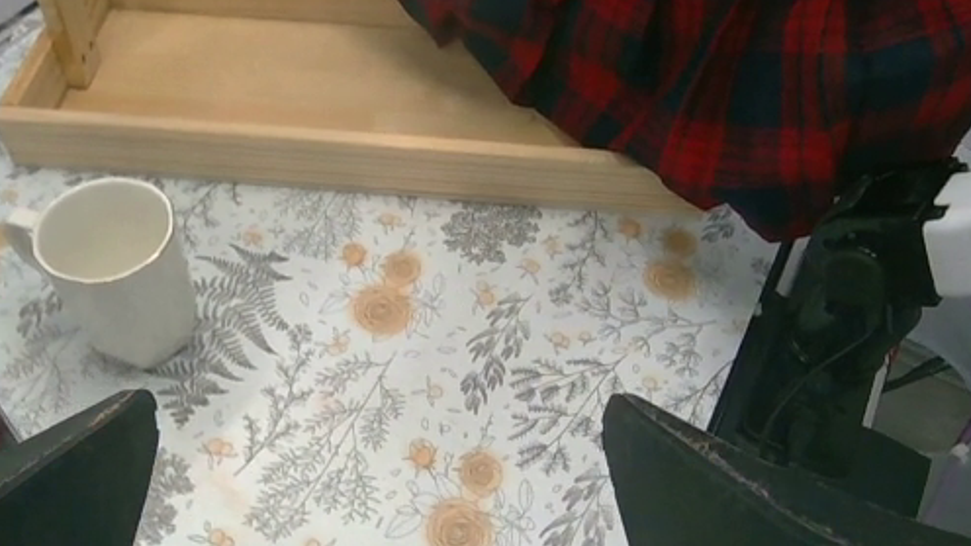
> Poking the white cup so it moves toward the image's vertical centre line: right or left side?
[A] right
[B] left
B
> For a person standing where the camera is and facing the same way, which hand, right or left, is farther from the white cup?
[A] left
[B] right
B
